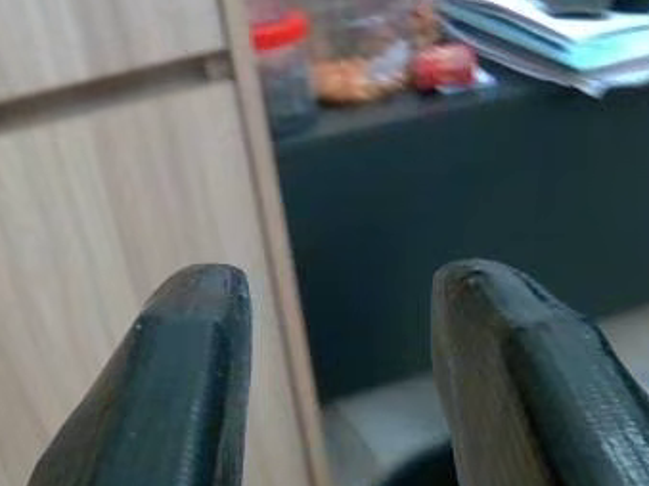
Measured from the camera, the closer of point (207, 23) and point (604, 433) is point (604, 433).
Looking at point (533, 391) and point (401, 90), what sits nearer the lens is point (533, 391).
Measured from the camera, point (263, 154) is 56.0 cm away.
Out of point (265, 175) and point (228, 387), the one further from the camera is point (265, 175).
